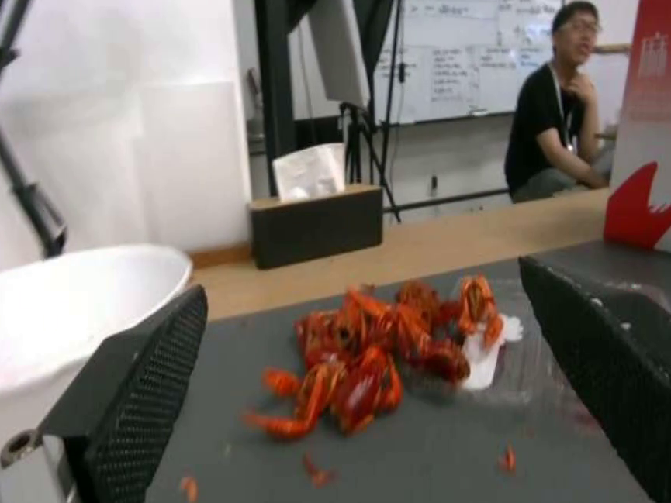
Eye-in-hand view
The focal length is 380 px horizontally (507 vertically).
Operator: closest to cam between point (334,343) and point (413,180)?
A: point (334,343)
B: point (413,180)
Robot: A
Operator: Looking at this photo, what's the depth of point (81,316)?
A: 39.6 cm
B: 22.9 cm
Robot: A
Operator: quick check: point (499,361) or point (434,198) closer to cam?
A: point (499,361)
B: point (434,198)
Robot: A
Operator: I'd like the distance from the camera to point (643,35).
A: 88.6 cm
B: 51.3 cm
Robot: B
Operator: How far away from the viewer does point (433,501) sit?
A: 25.0 cm
B: 54.4 cm
C: 118.6 cm
D: 11.5 cm
Robot: A
